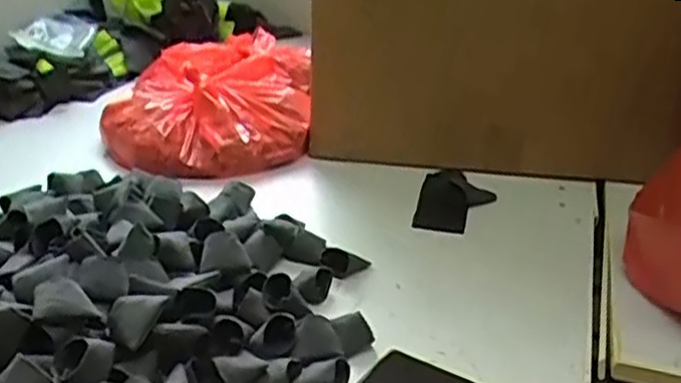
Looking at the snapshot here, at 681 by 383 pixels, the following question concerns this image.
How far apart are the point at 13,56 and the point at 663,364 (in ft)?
3.103

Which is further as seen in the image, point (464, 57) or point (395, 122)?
point (395, 122)

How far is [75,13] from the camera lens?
120.7 cm

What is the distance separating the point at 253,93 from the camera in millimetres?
942

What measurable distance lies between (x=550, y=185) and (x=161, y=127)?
464 millimetres

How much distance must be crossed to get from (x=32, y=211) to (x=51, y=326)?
0.582 feet

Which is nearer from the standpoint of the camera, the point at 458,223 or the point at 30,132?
the point at 458,223

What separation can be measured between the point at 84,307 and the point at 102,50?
77.1cm

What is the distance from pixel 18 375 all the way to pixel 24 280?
0.391 feet

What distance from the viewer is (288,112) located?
0.927m

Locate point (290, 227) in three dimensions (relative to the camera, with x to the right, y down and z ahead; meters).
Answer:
(-0.049, 0.034, 0.719)

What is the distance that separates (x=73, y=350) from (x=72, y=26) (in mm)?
802

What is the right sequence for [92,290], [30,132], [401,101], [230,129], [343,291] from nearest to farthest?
[92,290]
[343,291]
[230,129]
[30,132]
[401,101]

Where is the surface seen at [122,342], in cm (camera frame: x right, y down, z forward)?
(-15.2, 10.6, 52.0)

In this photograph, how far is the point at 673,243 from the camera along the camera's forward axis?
657 millimetres

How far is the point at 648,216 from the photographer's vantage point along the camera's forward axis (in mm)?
668

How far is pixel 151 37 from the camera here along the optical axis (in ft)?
4.056

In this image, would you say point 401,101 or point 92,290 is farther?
point 401,101

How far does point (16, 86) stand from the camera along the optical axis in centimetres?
103.5

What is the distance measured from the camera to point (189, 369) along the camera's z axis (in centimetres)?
52.8

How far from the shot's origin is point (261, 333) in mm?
582

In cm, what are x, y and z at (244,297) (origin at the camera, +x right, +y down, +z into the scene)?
(-8.2, 9.0, 62.8)

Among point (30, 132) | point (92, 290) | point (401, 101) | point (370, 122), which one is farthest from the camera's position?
point (370, 122)
